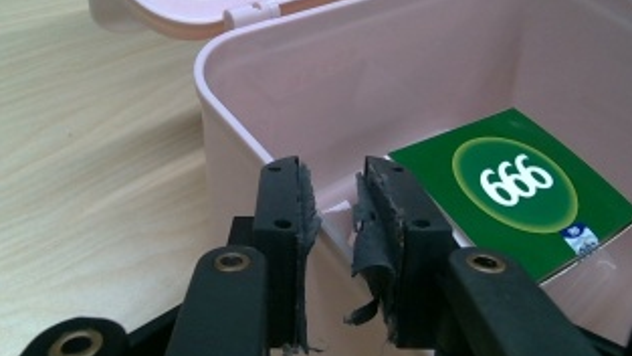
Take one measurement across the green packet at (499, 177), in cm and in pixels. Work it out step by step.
Real size ≈ 7.5 cm
Edge pixels: (448, 132), (588, 254)
Size in the image = √((588 − 448)² + (254 − 132)²) = 186 px
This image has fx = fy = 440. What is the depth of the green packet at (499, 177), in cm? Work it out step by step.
Distance = focal length × real size / size in the image = 440 × 7.5 / 186 = 17.7 cm
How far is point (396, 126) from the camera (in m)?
0.256
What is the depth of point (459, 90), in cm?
27.1
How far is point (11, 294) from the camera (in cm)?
20.9
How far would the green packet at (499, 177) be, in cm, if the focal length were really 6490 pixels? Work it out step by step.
Distance = focal length × real size / size in the image = 6490 × 7.5 / 186 = 261.7 cm
